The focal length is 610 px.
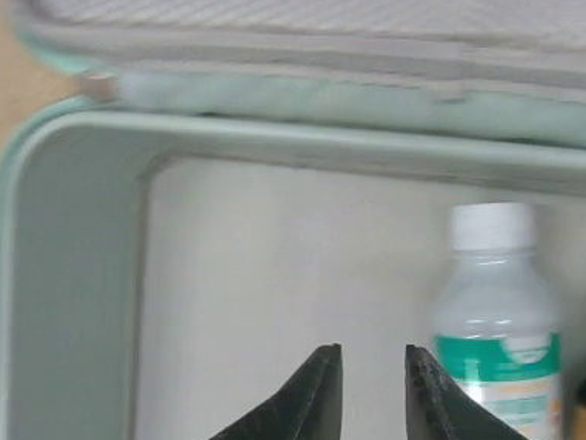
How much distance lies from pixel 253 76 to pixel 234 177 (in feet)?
0.310

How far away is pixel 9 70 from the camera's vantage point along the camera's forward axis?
0.315 m

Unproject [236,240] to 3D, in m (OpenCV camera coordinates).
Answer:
(-0.024, 0.009, 0.267)

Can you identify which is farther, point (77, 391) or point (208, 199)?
point (208, 199)

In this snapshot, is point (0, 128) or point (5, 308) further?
point (0, 128)

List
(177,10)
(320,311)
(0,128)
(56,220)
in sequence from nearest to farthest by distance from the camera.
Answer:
(177,10) → (56,220) → (320,311) → (0,128)

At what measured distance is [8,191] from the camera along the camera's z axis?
0.214 metres

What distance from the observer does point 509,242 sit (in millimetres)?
194

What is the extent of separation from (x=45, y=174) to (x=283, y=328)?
108 millimetres

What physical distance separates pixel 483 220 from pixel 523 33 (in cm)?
6.8

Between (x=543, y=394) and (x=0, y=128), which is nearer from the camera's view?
(x=543, y=394)

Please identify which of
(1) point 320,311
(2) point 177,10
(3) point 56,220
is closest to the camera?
(2) point 177,10

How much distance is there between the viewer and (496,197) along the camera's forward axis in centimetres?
22.9

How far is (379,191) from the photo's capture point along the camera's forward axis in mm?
245

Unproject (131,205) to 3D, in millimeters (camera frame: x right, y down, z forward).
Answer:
(-69, -5, 275)

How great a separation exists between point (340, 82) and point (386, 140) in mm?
20

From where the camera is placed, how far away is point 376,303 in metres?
0.245

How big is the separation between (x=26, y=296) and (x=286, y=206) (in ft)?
0.335

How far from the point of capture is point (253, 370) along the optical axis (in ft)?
0.869

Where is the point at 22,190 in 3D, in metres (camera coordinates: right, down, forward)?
(-0.089, -0.009, 0.216)

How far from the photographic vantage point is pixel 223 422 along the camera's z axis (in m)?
0.270

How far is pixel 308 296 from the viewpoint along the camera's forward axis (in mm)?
256

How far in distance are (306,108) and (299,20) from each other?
0.023m
